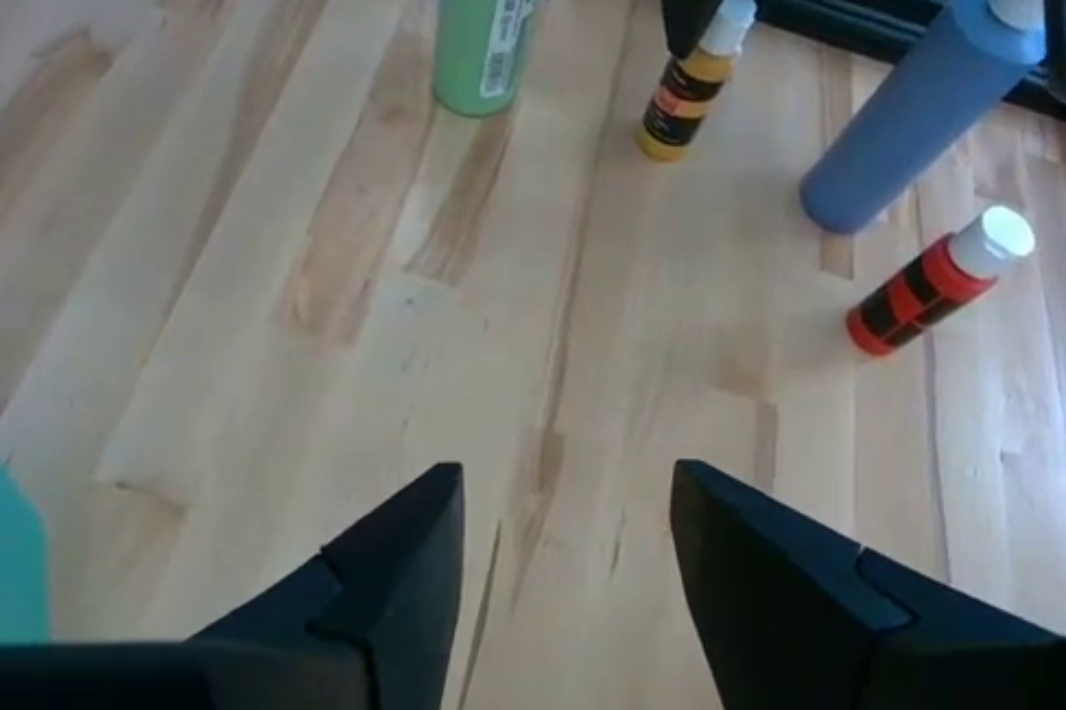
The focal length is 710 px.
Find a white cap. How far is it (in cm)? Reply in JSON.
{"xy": [992, 243], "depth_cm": 31.8}
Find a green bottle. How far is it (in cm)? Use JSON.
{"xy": [472, 25], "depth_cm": 36.6}
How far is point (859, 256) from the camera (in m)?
0.431
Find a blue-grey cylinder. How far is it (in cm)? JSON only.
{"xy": [973, 55], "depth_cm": 32.0}
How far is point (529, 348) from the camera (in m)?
0.364
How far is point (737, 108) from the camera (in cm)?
46.5
